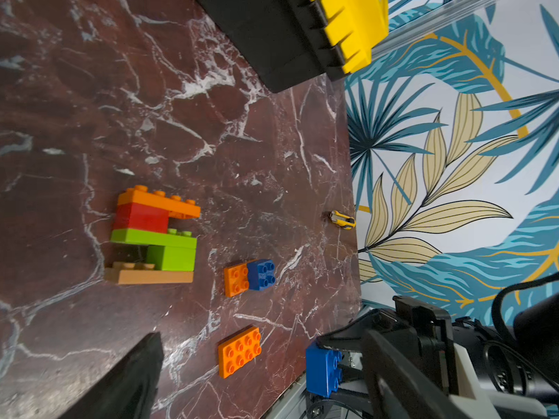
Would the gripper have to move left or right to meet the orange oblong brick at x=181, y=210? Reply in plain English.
The orange oblong brick at x=181, y=210? left.
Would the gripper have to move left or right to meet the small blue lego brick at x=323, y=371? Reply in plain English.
The small blue lego brick at x=323, y=371? right.
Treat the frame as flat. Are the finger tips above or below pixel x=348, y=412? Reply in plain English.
In the frame, the finger tips are above pixel x=348, y=412.
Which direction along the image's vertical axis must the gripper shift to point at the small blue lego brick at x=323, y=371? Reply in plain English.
Down, in its own frame.
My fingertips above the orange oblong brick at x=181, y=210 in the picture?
No.
